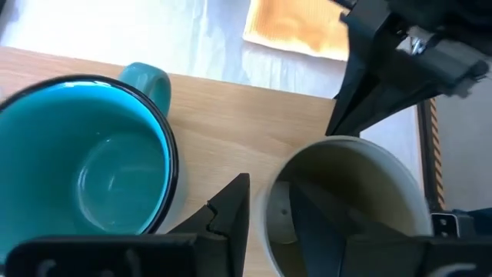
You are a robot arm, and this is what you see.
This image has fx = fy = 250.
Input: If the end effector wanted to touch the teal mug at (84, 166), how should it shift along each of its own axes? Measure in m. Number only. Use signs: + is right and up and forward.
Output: -0.145, -0.034, 0.086
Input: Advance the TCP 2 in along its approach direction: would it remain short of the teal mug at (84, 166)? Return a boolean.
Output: True
